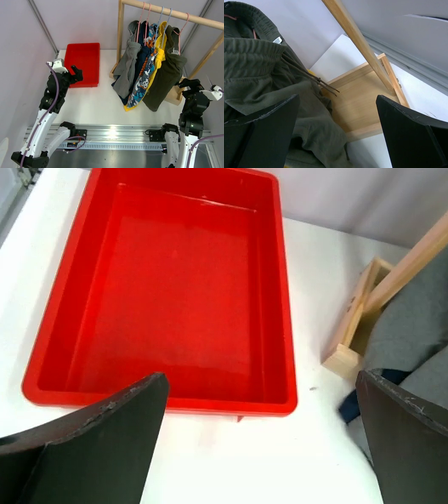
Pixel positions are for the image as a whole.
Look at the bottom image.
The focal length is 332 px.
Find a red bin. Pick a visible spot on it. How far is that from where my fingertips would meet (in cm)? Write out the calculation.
Where the fingertips would meet: pixel (259, 379), depth ≈ 14.9 cm
Red bin: pixel (160, 278), depth ≈ 51.0 cm
Forward = object depth − fingertip depth = 51.0 − 14.9 = 36.1 cm
Right of the fingertips ≈ -15.7 cm
Down from the fingertips ≈ -11.3 cm
Total distance = √(forward² + right² + down²) = √(36.1² + (-15.7)² + (-11.3)²) = 41.0 cm
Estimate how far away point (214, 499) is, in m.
0.394
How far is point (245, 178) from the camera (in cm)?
57.6
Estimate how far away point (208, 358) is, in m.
0.471
